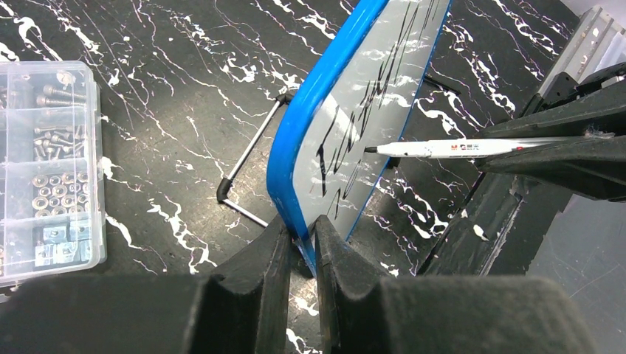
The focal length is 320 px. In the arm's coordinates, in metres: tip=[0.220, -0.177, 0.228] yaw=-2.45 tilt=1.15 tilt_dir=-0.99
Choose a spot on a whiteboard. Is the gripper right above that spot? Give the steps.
Whiteboard: at (348, 110)
Spot straight below the gripper: (301, 218)
Gap right in the picture ≈ 0.003 m
Gap up in the picture ≈ 0.029 m
Picture right, in the arm's axes = (cos(yaw), sin(yaw)) = (cos(-2.45), sin(-2.45)) = (-0.770, -0.638)
Picture up, in the arm's axes = (-sin(yaw), cos(yaw)) = (0.638, -0.770)
Move = gap right × picture right + gap up × picture up = 0.003 × (-0.770, -0.638) + 0.029 × (0.638, -0.770) = (0.016, -0.024) m
Target = tip + move = (0.220, -0.177) + (0.016, -0.024) = (0.236, -0.201) m
Distance to move = √(0.016² + (-0.024)²) = 0.029 m
Lined up (within 0.02 m)? 0.029 ≥ 0.02, so no
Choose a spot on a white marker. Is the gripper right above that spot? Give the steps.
White marker: at (461, 147)
Spot straight below the gripper: (301, 218)
Gap right in the picture ≈ 0.088 m
Gap up in the picture ≈ 0.040 m
Picture right, in the arm's axes = (cos(yaw), sin(yaw)) = (cos(-2.45), sin(-2.45)) = (-0.770, -0.638)
Picture up, in the arm's axes = (-sin(yaw), cos(yaw)) = (0.638, -0.770)
Move = gap right × picture right + gap up × picture up = 0.088 × (-0.770, -0.638) + 0.040 × (0.638, -0.770) = (-0.042, -0.087) m
Target = tip + move = (0.220, -0.177) + (-0.042, -0.087) = (0.178, -0.264) m
Distance to move = √((-0.042)² + (-0.087)²) = 0.097 m
Lined up (within 0.02 m)? 0.097 ≥ 0.02, so no
